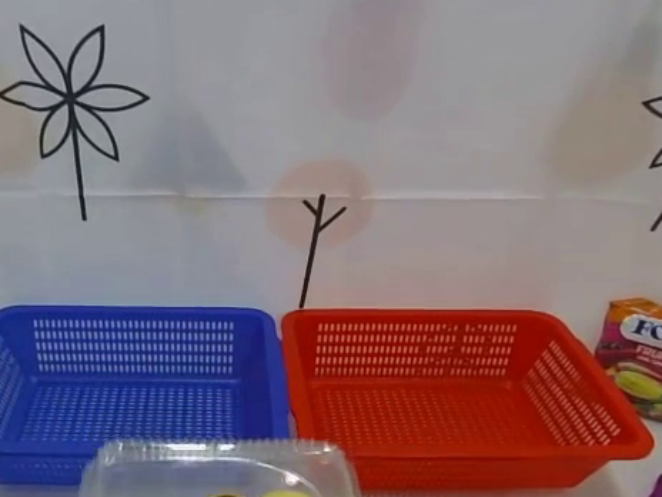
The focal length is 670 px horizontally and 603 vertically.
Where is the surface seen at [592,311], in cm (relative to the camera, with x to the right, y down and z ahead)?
(31.2, 8.8, 87.0)

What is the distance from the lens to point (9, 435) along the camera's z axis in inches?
26.94

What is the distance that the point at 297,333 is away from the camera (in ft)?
2.60

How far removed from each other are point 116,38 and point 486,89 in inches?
13.79

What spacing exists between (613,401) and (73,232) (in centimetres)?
60.5

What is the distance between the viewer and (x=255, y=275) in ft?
2.60

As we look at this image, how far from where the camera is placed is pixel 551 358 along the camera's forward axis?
84.0cm

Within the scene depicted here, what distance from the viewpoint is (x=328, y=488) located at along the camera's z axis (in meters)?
0.50

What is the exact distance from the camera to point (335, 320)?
84.4cm

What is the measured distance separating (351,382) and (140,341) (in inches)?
10.79

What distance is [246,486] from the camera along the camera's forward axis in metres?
0.58

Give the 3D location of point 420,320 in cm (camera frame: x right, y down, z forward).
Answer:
(11.1, 10.1, 86.1)

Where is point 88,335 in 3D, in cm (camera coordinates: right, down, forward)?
(-30.5, 11.8, 80.8)

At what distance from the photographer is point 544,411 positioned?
32.36 inches

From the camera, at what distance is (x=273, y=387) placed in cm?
69.6
